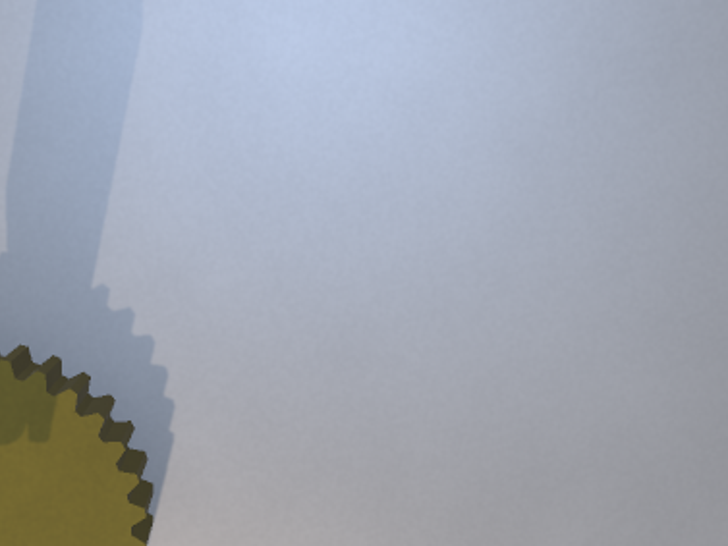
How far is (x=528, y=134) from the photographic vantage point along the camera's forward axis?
152 mm

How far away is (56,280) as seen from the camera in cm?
14.9

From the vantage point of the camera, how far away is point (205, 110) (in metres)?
0.149

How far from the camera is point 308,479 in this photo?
0.154 metres

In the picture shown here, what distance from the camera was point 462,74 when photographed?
0.495 feet
